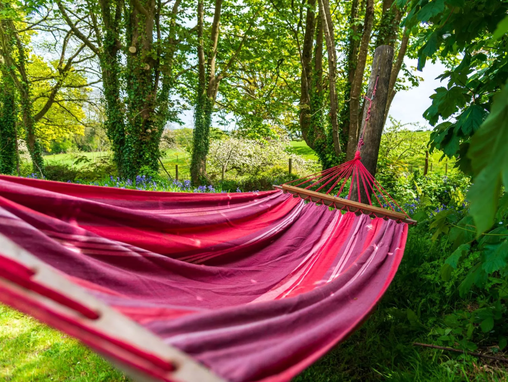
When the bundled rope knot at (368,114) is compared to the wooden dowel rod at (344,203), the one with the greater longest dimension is the wooden dowel rod.
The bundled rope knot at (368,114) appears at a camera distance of 2.9 metres.
